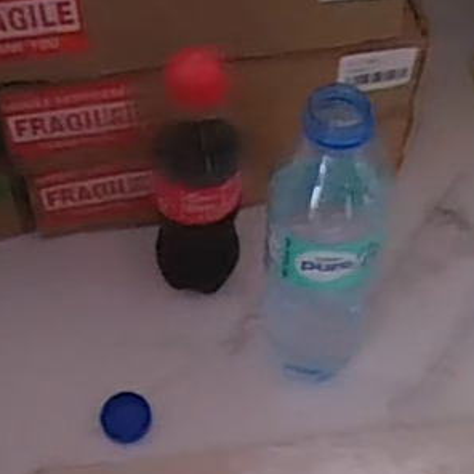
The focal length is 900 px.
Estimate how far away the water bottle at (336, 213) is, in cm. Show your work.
Edges: (347, 85), (302, 378)
Physical span ≈ 16.4 cm
Span in the image = √((347 − 302)² + (378 − 85)²) = 296 px
Depth = focal length × physical span / span in the image = 900 × 16.4 / 296 = 49.9 cm
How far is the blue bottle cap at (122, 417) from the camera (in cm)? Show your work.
Edges: (125, 391), (125, 444)
Physical span ≈ 3.4 cm
Span in the image = 444 − 391 = 53 px
Depth = focal length × physical span / span in the image = 900 × 3.4 / 53 = 57.7 cm
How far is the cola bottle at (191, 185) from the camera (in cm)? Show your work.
Edges: (193, 47), (202, 294)
Physical span ≈ 15.2 cm
Span in the image = √((202 − 193)² + (294 − 47)²) = 247 px
Depth = focal length × physical span / span in the image = 900 × 15.2 / 247 = 55.4 cm
